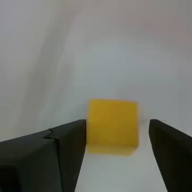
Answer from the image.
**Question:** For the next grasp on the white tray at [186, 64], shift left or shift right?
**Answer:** right

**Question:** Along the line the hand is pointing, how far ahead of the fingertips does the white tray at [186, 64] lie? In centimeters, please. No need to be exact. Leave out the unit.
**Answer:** 5

